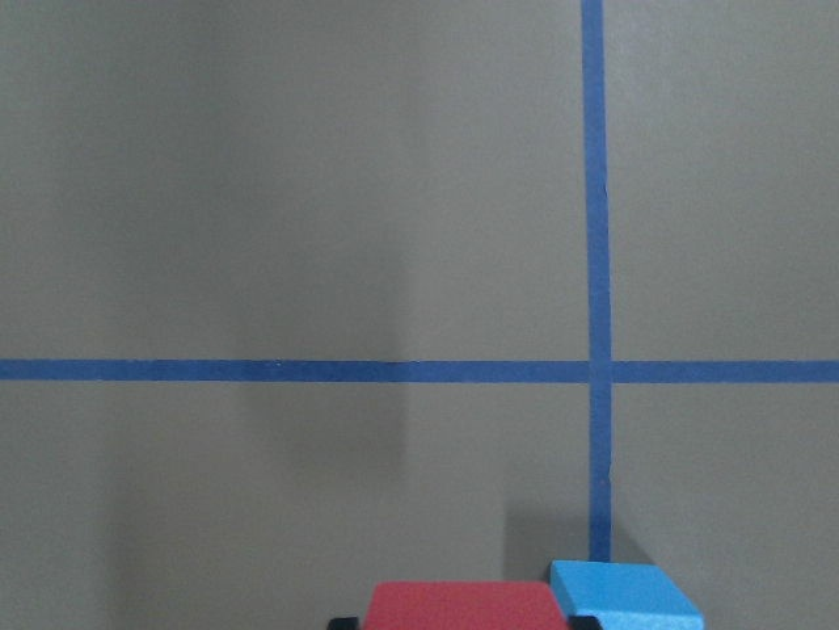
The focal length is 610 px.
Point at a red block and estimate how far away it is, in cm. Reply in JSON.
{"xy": [403, 604], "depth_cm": 15.0}
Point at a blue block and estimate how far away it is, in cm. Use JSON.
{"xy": [627, 596], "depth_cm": 24.0}
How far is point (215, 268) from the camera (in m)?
0.28
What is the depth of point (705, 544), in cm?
27.4
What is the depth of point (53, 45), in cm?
28.8
